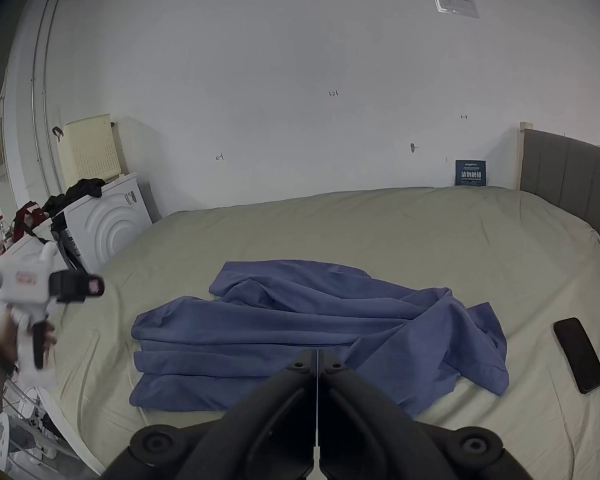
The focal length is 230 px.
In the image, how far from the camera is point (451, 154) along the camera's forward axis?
0.876m

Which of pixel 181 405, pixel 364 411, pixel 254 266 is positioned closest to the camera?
pixel 364 411

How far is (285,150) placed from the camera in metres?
1.058

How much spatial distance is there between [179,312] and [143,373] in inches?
5.99

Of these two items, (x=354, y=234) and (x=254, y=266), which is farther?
(x=354, y=234)

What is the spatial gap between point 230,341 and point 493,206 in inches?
34.83

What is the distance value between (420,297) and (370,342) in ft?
0.387

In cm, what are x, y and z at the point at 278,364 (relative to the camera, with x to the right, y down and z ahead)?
(-3.4, 17.4, 29.0)

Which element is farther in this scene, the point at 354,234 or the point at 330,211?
the point at 330,211

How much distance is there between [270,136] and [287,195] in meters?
0.314

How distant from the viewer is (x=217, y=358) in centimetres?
31.3

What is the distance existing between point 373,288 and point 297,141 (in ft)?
2.828

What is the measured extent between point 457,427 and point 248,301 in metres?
0.394

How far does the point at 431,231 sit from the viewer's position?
550 millimetres

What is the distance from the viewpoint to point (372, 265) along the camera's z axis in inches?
18.65

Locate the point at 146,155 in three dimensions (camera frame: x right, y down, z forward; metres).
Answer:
(-1.019, -0.563, 1.236)

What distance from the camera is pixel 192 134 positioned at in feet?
3.657

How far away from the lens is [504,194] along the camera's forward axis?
2.262 feet

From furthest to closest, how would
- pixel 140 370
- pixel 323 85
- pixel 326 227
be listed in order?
pixel 323 85, pixel 326 227, pixel 140 370

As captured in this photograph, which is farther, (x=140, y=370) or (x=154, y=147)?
(x=154, y=147)

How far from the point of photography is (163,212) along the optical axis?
4.638 ft

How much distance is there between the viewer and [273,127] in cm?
102.0

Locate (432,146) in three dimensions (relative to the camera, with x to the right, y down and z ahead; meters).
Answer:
(0.600, -0.446, 0.887)
